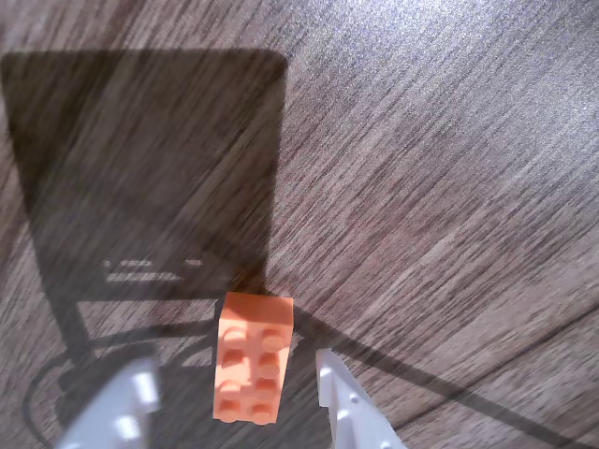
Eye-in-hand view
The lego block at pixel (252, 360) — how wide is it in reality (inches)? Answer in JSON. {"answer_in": 0.7}
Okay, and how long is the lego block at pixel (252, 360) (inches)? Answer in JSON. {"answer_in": 1.4}
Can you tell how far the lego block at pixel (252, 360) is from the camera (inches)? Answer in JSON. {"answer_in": 3.3}
